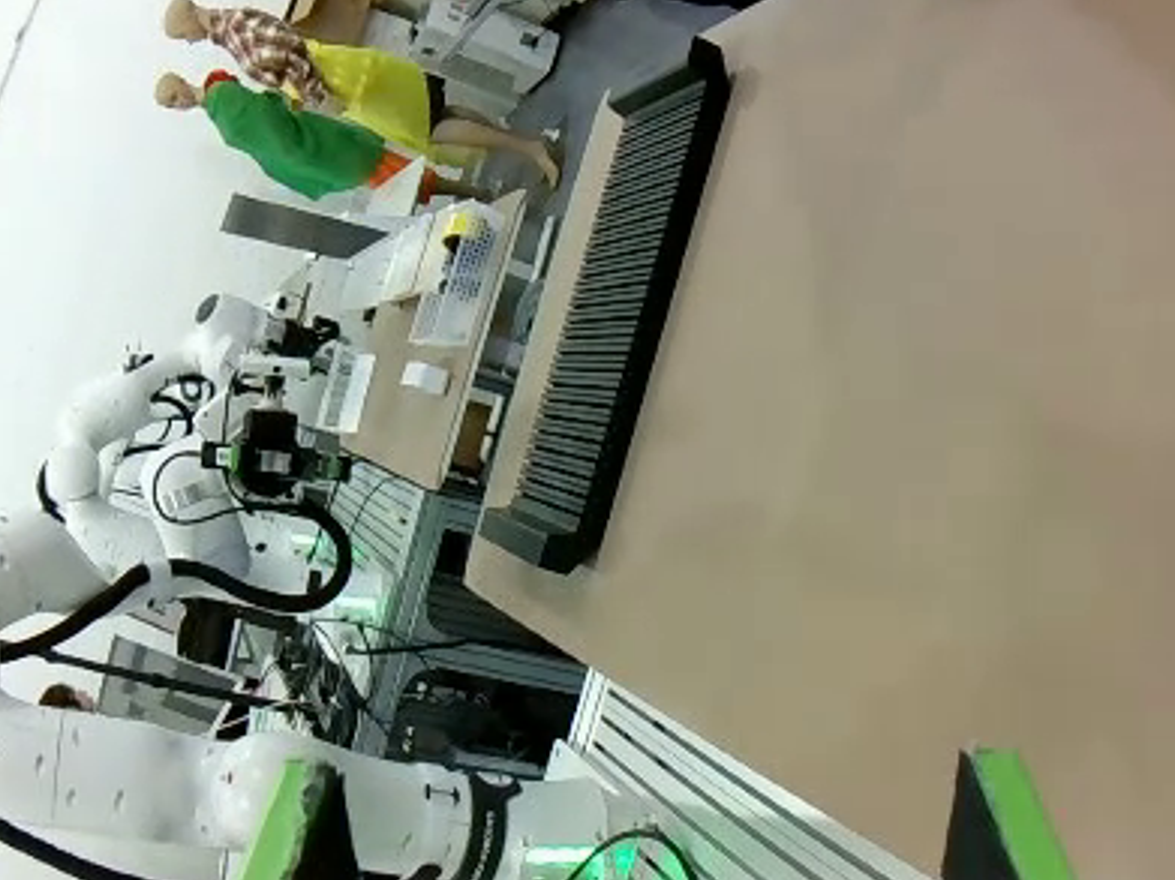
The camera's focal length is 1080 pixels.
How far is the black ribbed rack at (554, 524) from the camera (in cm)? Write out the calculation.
Real size ≈ 48.0 cm
Opposite edges: (530, 564), (694, 39)
Size in the image = √((694 - 530)² + (564 - 39)²) = 550 px
Depth = focal length × real size / size in the image = 1080 × 48.0 / 550 = 94.3 cm
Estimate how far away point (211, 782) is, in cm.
89.3
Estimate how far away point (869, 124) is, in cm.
69.9
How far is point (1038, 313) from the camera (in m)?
0.518
